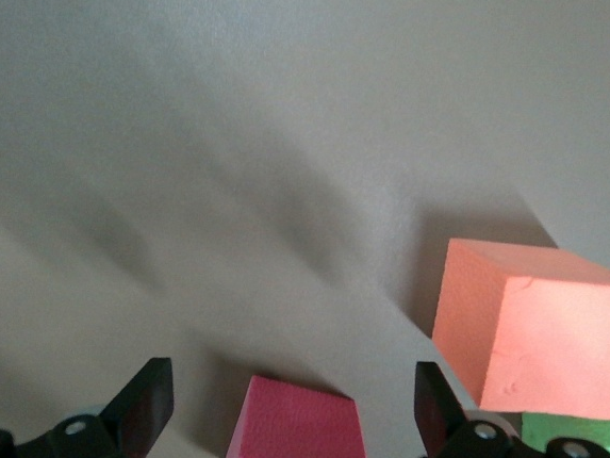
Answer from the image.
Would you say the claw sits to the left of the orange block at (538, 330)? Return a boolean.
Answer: True
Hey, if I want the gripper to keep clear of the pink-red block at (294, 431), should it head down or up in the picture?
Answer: up
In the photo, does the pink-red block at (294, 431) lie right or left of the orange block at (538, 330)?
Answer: left
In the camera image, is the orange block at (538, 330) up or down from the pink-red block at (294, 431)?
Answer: up
